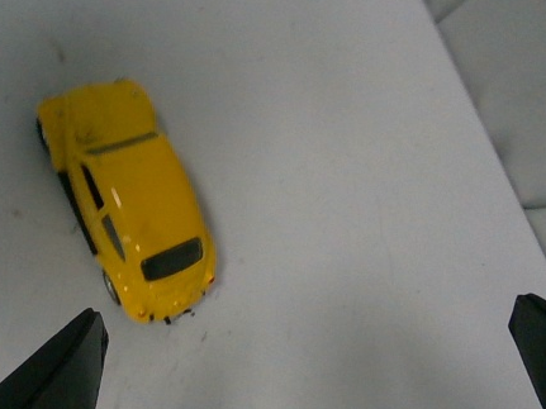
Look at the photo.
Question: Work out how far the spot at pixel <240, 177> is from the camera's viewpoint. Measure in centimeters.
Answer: Roughly 26.6 cm.

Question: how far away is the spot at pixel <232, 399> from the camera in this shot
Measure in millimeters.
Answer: That's 227 mm.

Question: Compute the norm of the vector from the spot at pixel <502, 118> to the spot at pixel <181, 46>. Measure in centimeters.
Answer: About 21.3 cm apart.

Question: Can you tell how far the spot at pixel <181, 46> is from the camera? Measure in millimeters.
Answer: About 277 mm from the camera.

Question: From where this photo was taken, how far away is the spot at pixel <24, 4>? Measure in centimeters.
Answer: Its depth is about 24.4 cm.

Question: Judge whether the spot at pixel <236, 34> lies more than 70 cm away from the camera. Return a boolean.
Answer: false

